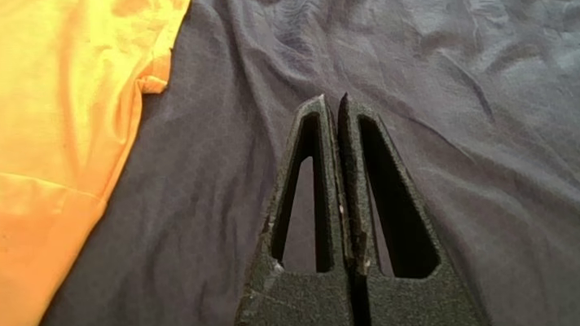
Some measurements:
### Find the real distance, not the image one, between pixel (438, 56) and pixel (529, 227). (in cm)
16.7 cm

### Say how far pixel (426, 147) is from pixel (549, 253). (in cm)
9.8 cm

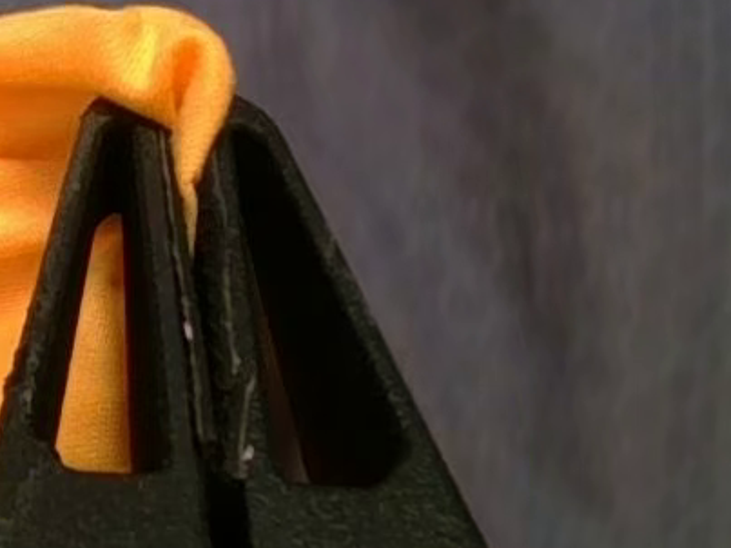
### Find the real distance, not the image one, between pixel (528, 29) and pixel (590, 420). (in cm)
5.5 cm

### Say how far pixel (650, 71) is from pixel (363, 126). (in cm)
4.0 cm

